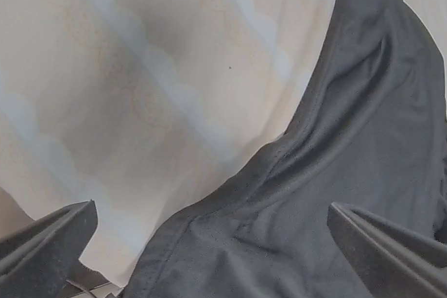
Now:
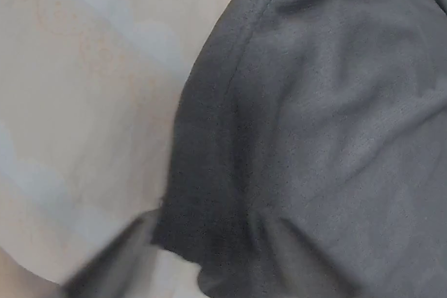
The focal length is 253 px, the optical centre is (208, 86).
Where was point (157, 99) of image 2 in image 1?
[210, 178]
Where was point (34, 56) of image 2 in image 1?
[129, 139]
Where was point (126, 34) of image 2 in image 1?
[197, 129]
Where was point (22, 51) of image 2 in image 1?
[119, 134]
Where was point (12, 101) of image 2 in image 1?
[110, 171]
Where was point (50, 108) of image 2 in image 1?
[139, 179]
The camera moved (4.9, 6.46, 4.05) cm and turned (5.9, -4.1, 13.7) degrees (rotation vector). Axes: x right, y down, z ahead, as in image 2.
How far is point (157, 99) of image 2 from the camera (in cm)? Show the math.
Match in image 1: (210, 178)
Lens distortion: small
Corrected for the turn = (210, 178) rotated by (-5.9, 4.1, -13.7) degrees = (255, 204)
Disparity in y = 204 - 99 = 105 px
Pixels from centre = 204 - 86 = 118 px
Depth = (focal length * move down - pixels from centre * move ahead) / disparity = (253 * 6.46 - 118 * 4.05) / 105 = (1634.38 - 477.9) / 105 = 1156.48 / 105 = 11.0 cm
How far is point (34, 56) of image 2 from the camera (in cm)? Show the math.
Match in image 1: (129, 139)
Lens distortion: too large to triangulate
Depth by eye: about 9.4 cm
